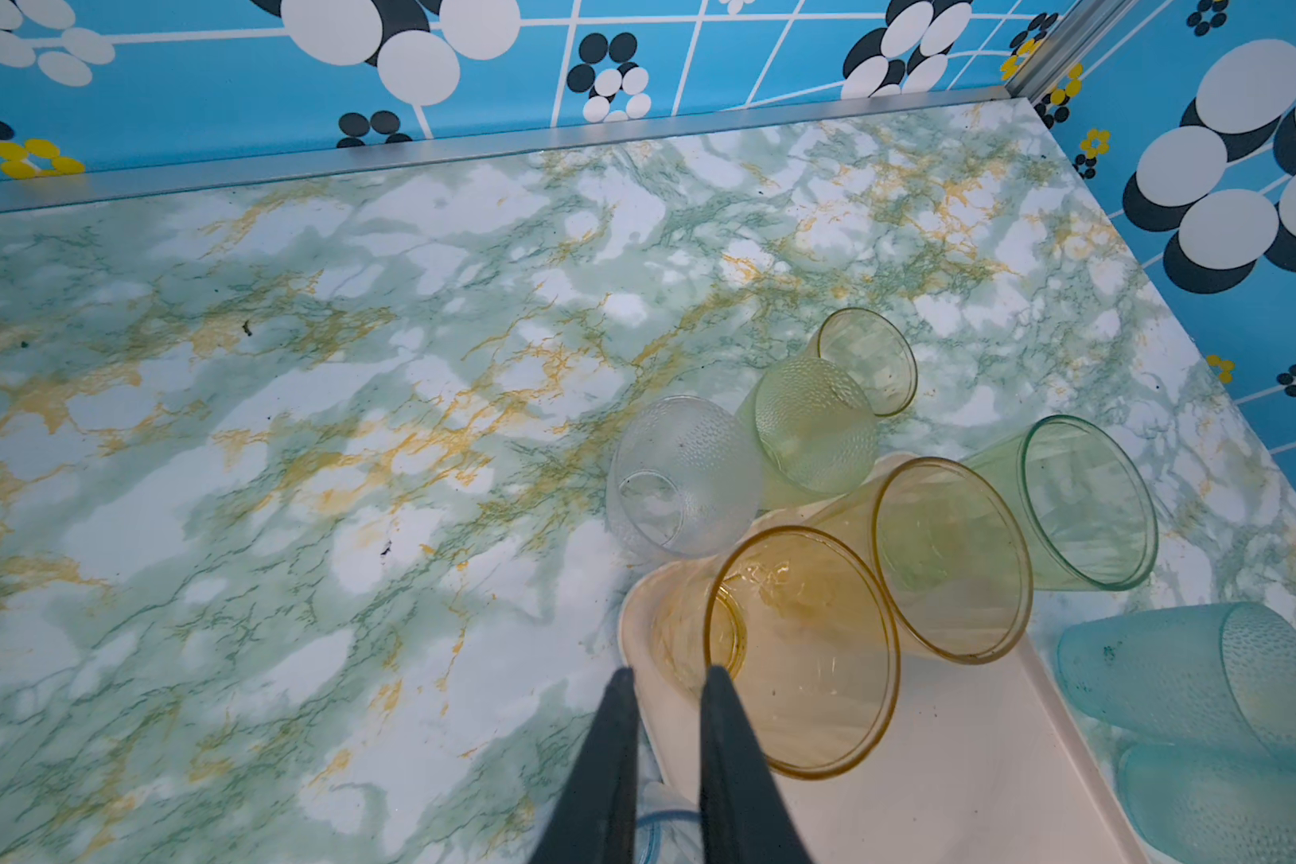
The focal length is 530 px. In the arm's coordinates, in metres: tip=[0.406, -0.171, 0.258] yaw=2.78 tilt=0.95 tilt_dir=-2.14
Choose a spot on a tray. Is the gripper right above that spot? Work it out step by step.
Tray: at (975, 807)
Where the gripper would land: (544, 676)
Gap right in the picture ≈ 0.279 m
Gap up in the picture ≈ -0.072 m
Picture right, in the arm's axes = (cos(yaw), sin(yaw)) = (cos(2.78), sin(2.78)) = (-0.935, 0.354)
Picture up, in the arm's axes = (-sin(yaw), cos(yaw)) = (-0.354, -0.935)
Move = gap right · picture right + gap up · picture up = 0.279 · (-0.935, 0.354) + (-0.072) · (-0.354, -0.935) = (-0.235, 0.166) m
New position = tip + move = (0.406, -0.171) + (-0.235, 0.166) = (0.171, -0.005) m
Length of the move = √((-0.235)² + 0.166²) = 0.288 m
Lined up (within 0.02 m)? 0.288 ≥ 0.02, so no
